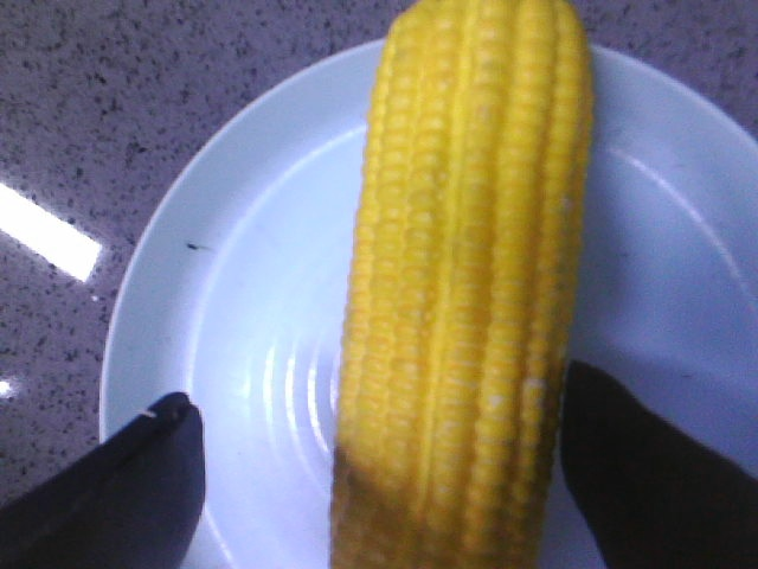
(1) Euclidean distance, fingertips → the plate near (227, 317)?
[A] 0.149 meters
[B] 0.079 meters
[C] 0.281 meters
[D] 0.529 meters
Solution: B
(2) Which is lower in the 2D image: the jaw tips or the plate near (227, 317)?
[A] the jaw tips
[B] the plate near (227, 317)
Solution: A
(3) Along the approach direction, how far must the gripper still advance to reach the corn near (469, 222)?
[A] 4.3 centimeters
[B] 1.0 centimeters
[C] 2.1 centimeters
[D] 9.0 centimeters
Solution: B
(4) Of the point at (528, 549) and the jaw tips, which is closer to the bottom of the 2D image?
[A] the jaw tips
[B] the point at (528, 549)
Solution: B
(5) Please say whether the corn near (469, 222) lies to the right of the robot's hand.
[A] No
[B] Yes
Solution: B
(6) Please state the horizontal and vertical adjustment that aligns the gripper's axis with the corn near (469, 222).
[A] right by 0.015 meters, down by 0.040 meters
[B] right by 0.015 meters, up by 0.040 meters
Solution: B
